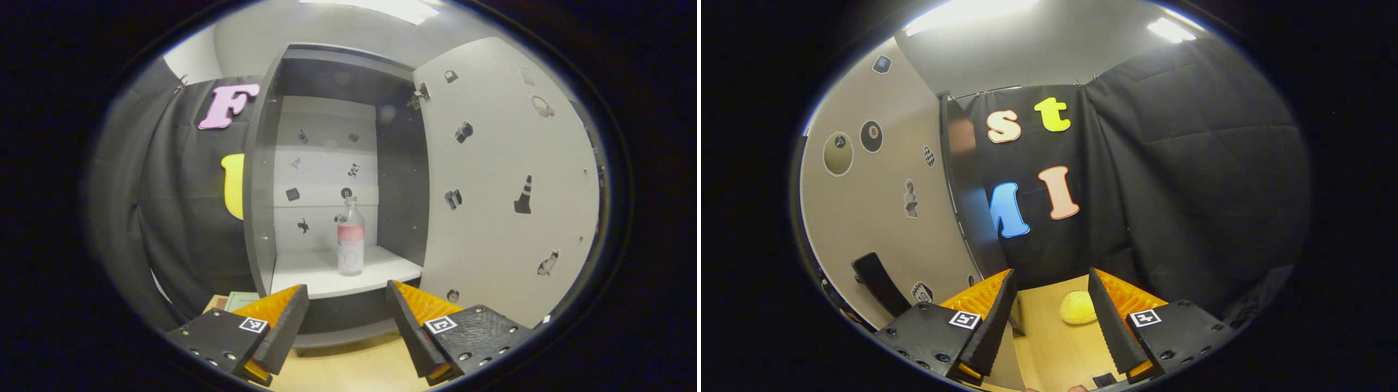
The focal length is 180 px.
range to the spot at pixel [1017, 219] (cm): 89
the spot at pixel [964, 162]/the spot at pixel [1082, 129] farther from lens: spot at pixel [1082, 129]
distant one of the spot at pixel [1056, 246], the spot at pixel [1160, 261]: spot at pixel [1056, 246]
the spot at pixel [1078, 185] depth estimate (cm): 98
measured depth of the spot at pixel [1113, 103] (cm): 81
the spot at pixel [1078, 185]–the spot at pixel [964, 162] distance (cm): 67
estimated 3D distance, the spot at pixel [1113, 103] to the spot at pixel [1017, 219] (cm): 93
